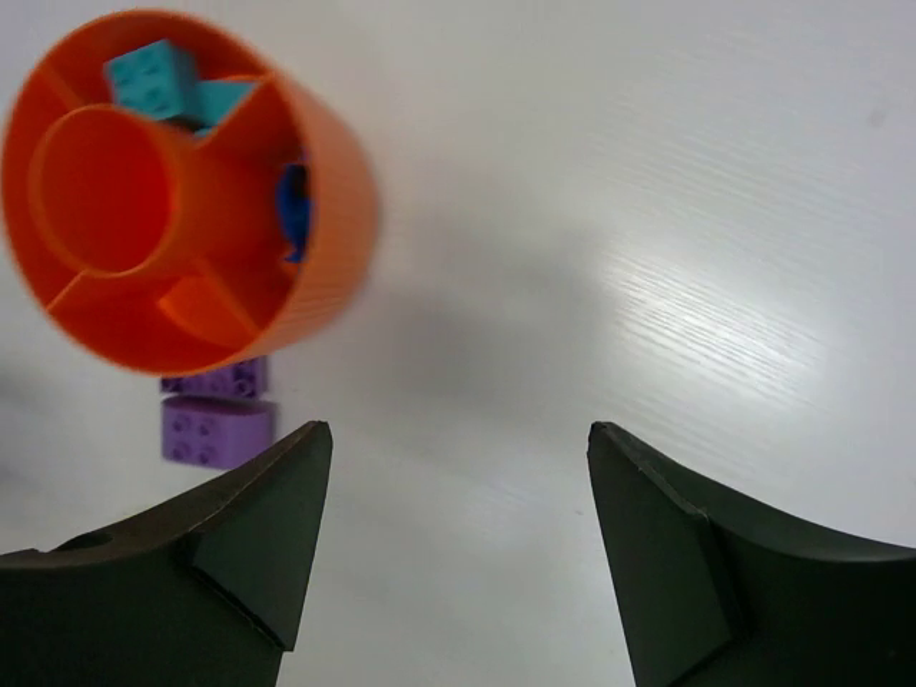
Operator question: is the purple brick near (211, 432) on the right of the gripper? no
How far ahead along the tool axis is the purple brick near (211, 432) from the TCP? 0.084 m
